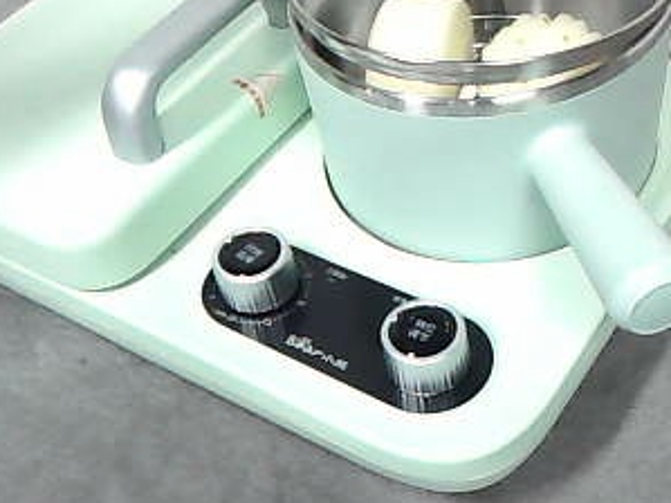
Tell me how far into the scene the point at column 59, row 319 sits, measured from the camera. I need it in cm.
It's 51.4 cm away.

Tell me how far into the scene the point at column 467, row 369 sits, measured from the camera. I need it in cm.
It's 38.3 cm away.

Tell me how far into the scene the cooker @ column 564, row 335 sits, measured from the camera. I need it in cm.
It's 39.0 cm away.

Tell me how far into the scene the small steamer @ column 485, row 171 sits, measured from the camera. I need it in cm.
It's 38.3 cm away.

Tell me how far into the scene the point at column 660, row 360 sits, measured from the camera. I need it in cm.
It's 43.9 cm away.

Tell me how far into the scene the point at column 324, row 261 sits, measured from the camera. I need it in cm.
It's 43.6 cm away.

